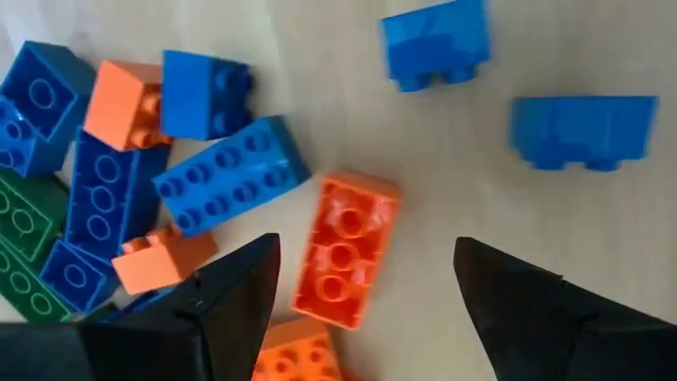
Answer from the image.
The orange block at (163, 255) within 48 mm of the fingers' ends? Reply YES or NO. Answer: NO
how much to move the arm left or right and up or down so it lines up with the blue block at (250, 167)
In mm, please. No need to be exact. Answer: 48 mm to the left, 17 mm up
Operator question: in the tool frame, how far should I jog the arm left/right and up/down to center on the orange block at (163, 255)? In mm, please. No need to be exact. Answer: 90 mm to the left, 23 mm down
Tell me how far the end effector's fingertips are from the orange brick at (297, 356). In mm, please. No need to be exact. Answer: 83 mm
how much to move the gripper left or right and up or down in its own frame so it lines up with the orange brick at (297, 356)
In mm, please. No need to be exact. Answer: 31 mm to the left, 71 mm down
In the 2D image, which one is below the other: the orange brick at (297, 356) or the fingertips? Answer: the orange brick at (297, 356)
